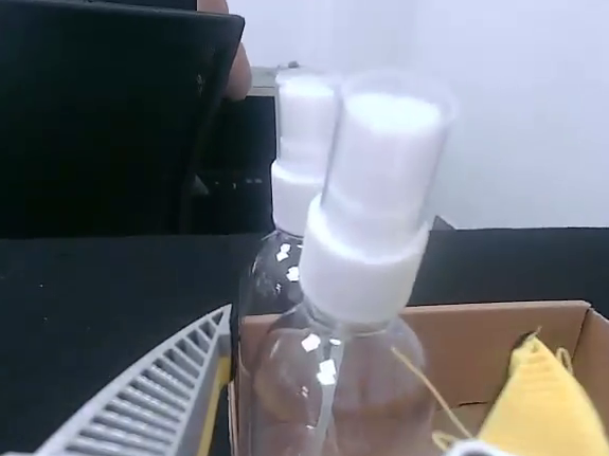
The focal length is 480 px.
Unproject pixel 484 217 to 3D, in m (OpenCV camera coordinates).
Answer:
(0.429, -0.025, 1.171)

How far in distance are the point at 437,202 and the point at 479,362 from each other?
1204 millimetres

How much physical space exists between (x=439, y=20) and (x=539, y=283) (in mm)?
1134

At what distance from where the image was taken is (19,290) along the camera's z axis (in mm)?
293

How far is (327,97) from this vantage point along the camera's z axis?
0.372ft

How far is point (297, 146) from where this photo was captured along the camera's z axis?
0.385ft

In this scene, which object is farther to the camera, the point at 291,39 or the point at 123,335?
the point at 291,39

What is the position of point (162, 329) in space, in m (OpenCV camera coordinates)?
(-0.081, 0.058, 0.271)

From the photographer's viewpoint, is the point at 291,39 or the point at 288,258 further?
the point at 291,39

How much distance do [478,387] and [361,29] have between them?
163.1cm

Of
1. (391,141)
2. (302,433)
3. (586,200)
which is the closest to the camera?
(391,141)

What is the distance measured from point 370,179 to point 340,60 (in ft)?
5.883

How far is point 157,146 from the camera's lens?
0.568m

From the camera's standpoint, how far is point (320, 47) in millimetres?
1742

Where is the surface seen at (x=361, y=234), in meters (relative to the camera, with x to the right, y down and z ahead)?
(0.009, 0.001, 0.077)

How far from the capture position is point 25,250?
339 millimetres

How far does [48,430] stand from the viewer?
0.660 feet

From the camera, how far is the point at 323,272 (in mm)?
84

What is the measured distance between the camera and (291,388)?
10.5cm

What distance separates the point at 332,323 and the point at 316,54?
5.841ft

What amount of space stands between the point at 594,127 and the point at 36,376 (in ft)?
3.070

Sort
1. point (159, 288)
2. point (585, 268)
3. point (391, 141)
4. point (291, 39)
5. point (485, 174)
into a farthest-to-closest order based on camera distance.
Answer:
point (291, 39) → point (485, 174) → point (585, 268) → point (159, 288) → point (391, 141)

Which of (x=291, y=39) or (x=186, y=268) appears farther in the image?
(x=291, y=39)
